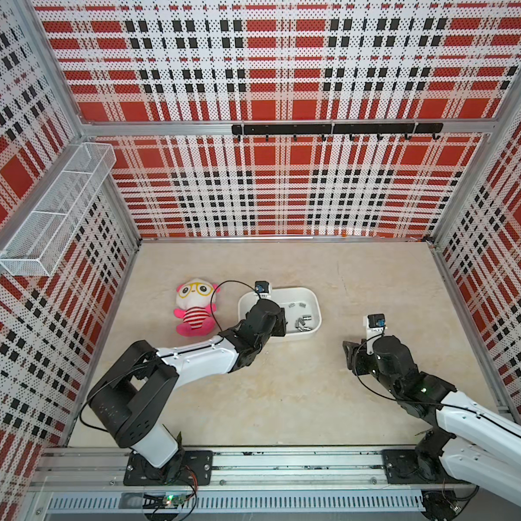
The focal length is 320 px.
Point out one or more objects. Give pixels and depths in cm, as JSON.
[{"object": "white wire mesh basket", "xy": [37, 249], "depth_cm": 69.4}]
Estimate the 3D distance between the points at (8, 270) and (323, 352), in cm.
78.7
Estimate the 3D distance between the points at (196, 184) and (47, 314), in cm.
58.9
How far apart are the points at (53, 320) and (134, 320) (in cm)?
23.6
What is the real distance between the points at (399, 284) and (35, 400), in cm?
109.1
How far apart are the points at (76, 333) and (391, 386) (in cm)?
84.9
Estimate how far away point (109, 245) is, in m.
1.104
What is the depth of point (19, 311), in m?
0.709
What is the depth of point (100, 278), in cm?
104.5
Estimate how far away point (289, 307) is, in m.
1.038
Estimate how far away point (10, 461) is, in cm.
67.7
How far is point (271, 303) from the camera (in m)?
0.723
